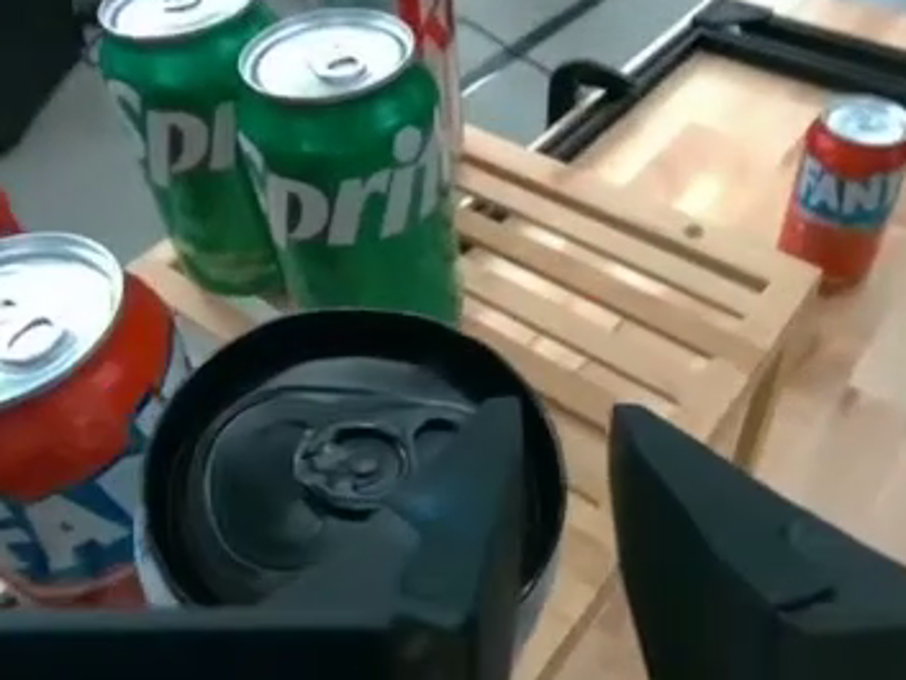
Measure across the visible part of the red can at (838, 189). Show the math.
Actual size ≈ 6.1 cm
Endpoints: (799, 175), (893, 209)
Size in pixels = √((893 - 799)² + (209 - 175)²) = 100 px
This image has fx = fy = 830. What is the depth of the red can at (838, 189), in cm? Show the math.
Depth = focal length × actual size / size in pixels = 830 × 6.1 / 100 = 50.6 cm
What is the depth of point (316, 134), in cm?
24.0
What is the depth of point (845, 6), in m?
0.855
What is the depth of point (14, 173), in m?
2.124
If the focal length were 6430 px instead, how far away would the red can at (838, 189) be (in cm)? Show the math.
Depth = focal length × actual size / size in pixels = 6430 × 6.1 / 100 = 392.2 cm
